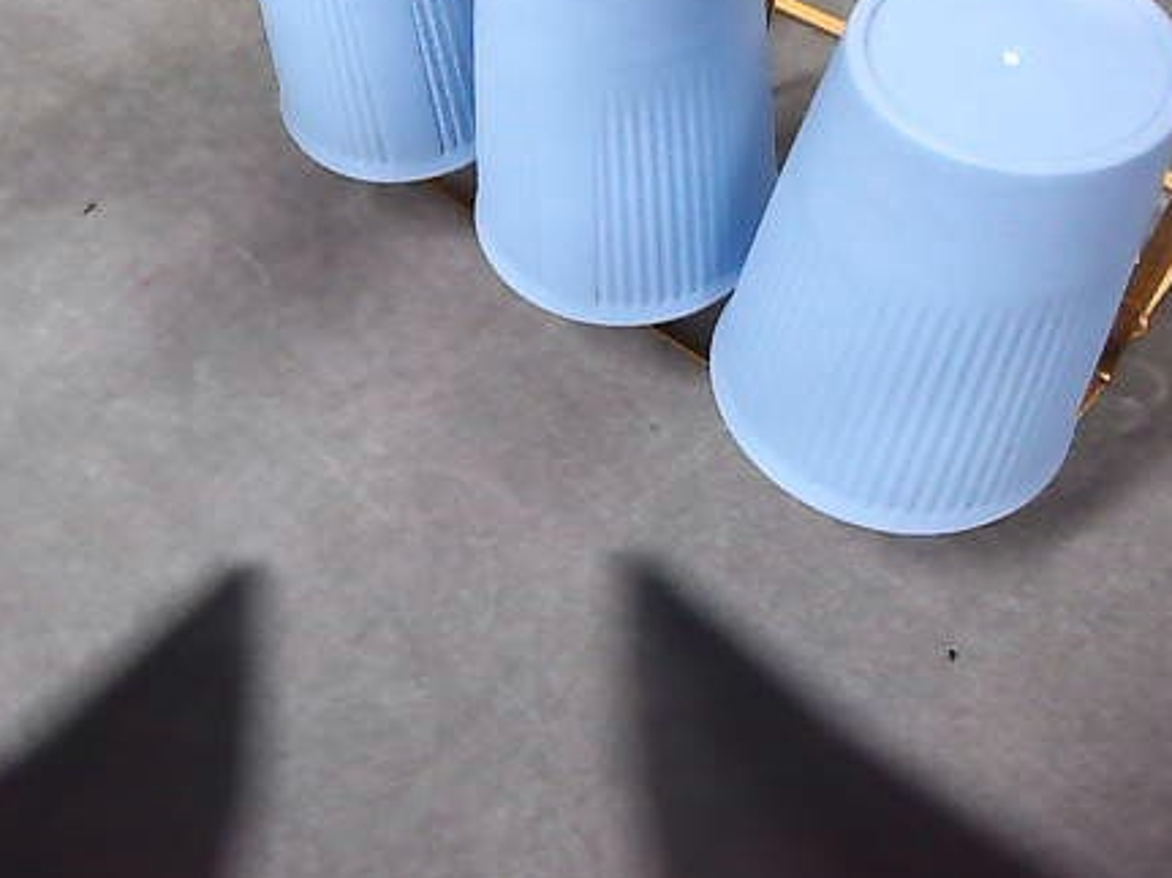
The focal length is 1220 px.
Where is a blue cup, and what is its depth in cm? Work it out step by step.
Location: (915, 322)
Edges: (783, 174), (1120, 298)
Size in the image = √((1120 - 783)² + (298 - 174)²) = 359 px
Real size ≈ 5.9 cm
Distance from the camera = focal length × real size / size in the image = 1220 × 5.9 / 359 = 20.1 cm
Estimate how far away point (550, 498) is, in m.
0.340
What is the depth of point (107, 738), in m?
0.087
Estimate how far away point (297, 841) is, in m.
0.304
